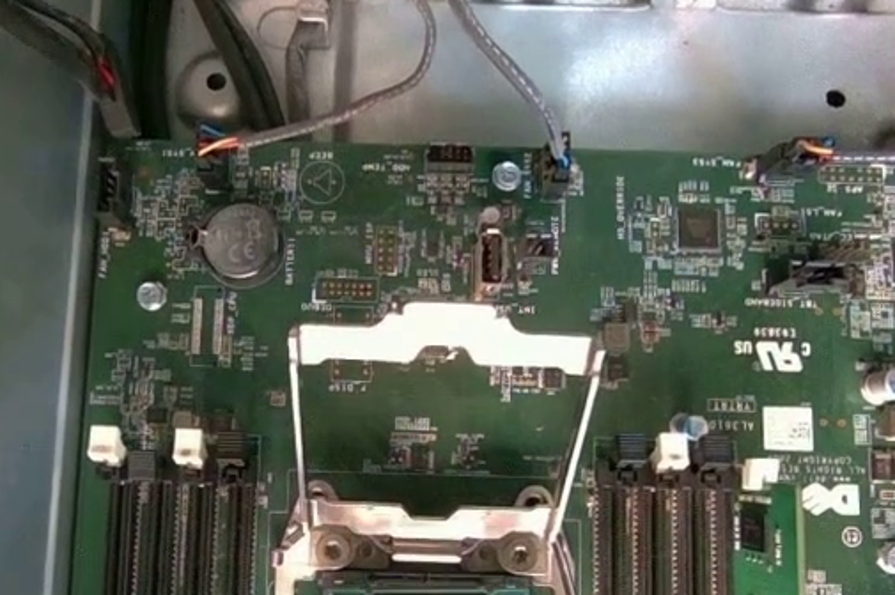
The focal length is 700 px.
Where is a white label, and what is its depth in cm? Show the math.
Position in the image: (787, 425)
Edge pixels: (762, 428), (812, 428)
Size in pixels = 812 - 762 = 50 px
Actual size ≈ 1.3 cm
Distance from the camera = focal length · actual size / size in pixels = 700 · 1.3 / 50 = 18.2 cm
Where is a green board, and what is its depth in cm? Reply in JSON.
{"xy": [658, 259], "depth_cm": 18.7}
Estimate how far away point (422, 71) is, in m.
0.17
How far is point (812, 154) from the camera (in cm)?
17.2
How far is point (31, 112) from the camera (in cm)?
15.9
